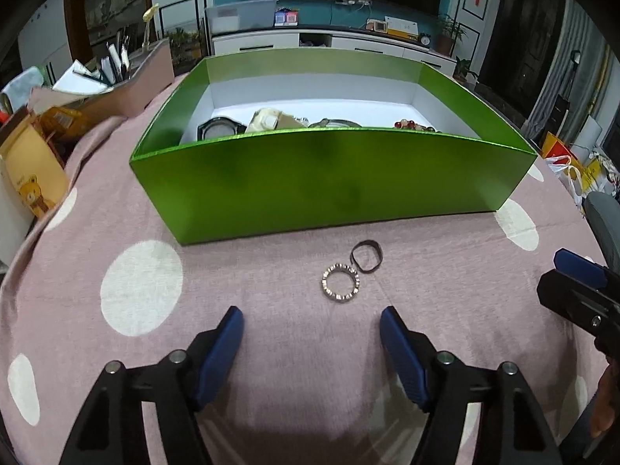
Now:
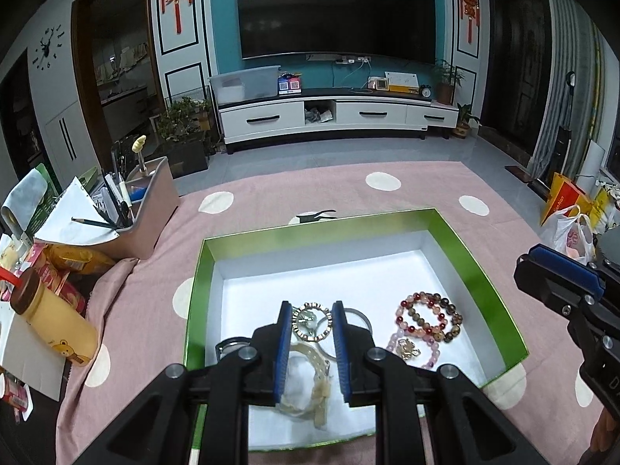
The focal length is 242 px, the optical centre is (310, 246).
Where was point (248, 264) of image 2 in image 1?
[242, 88]
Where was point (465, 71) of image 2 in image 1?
[468, 29]
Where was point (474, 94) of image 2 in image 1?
[475, 52]
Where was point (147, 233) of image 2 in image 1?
[141, 94]
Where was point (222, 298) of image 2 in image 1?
hidden
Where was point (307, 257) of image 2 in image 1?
[301, 85]
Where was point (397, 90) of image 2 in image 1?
[396, 34]
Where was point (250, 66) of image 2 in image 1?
[247, 0]
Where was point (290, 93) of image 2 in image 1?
[286, 25]
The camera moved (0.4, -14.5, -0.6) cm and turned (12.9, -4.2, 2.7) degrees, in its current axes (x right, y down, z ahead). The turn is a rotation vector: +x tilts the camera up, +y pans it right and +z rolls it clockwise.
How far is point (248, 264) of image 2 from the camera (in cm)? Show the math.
In image 1: (242, 88)
Lens distortion: too large to triangulate
Depth ≈ 27.5 cm
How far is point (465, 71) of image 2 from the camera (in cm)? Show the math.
In image 1: (468, 29)
Lens distortion: too large to triangulate
Depth ≈ 156.3 cm
